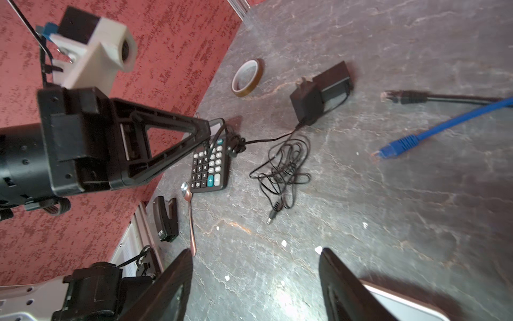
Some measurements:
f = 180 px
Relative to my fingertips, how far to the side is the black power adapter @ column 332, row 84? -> Around 11.7 cm to the right.
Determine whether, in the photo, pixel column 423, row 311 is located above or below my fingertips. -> Pixel column 423, row 311 appears below the fingertips in the photo.
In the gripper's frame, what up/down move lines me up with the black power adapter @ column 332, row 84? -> Move 5.7 cm up.
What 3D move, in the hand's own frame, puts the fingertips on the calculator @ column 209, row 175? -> It's 9.0 cm to the left, 12.2 cm down and 26.6 cm forward in the gripper's frame.
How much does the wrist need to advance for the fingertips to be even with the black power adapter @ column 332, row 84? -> About 21.2 cm, forward only.
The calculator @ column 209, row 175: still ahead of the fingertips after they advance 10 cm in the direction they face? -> Yes.
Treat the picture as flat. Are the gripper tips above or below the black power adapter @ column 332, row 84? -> In the picture, the gripper tips are below the black power adapter @ column 332, row 84.
